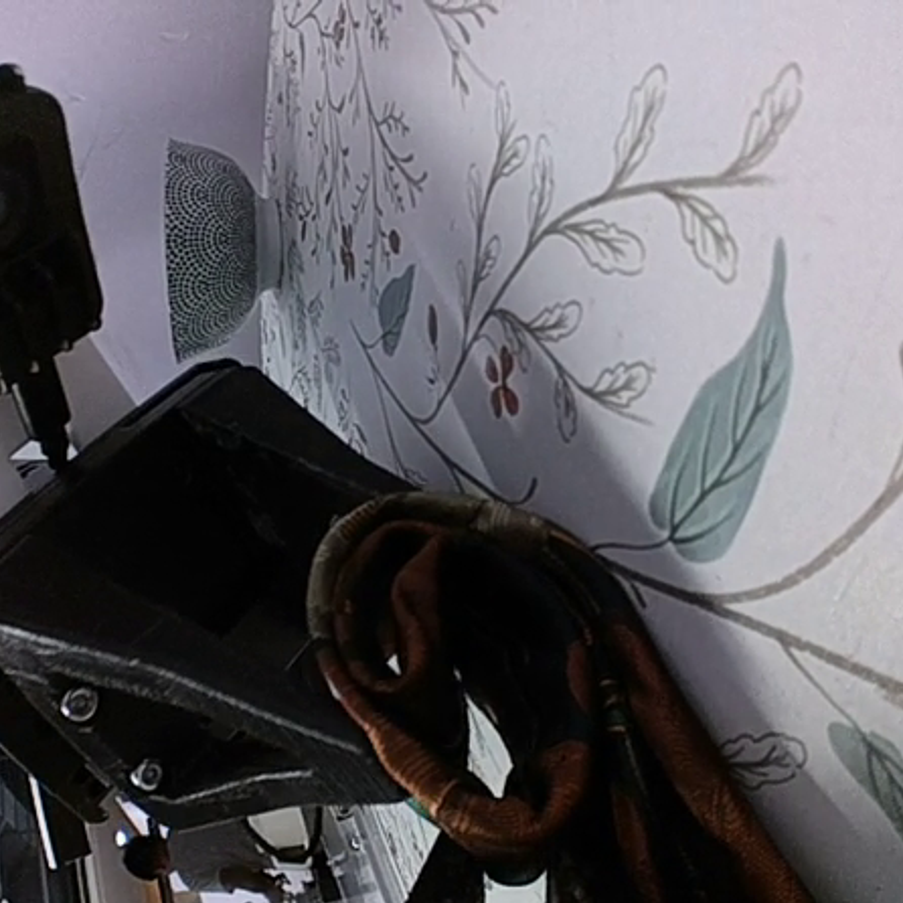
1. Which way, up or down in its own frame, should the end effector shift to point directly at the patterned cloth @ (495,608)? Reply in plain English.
To aim directly at the patterned cloth @ (495,608), the end effector must shift, in its own frame, up.
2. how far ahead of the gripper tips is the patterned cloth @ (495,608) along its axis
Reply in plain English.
Depth-wise, along the approach, the patterned cloth @ (495,608) lies in front of the fingers by 1.5 cm.
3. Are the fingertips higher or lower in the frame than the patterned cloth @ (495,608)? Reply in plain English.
In the frame, the fingertips appear lower than the patterned cloth @ (495,608).
